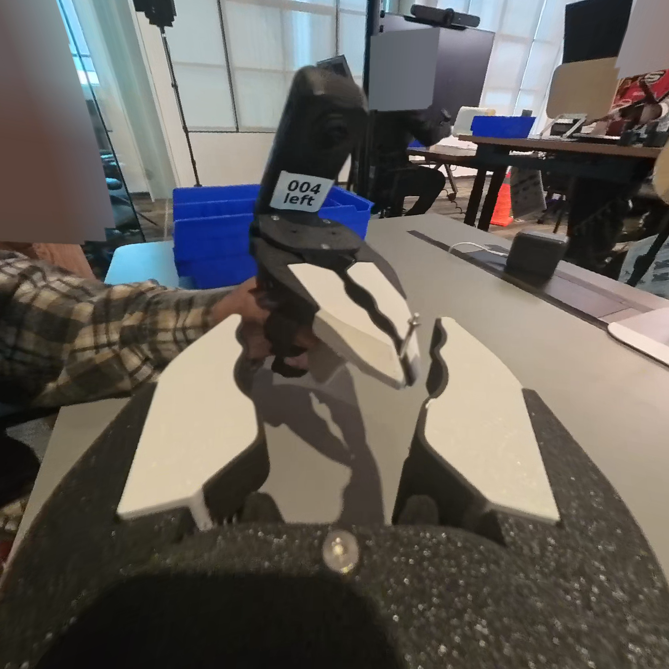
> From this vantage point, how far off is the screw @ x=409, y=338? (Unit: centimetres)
Depth: 15.3 cm.
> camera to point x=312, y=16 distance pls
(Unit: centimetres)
Roughly 408.6 cm.
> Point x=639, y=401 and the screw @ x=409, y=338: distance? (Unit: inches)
Approximately 11.3 in.
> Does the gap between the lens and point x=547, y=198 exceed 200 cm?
Yes.
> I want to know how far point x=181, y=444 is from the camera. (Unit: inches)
Depth: 2.8 in.
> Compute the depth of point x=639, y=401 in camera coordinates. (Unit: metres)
0.281 m.
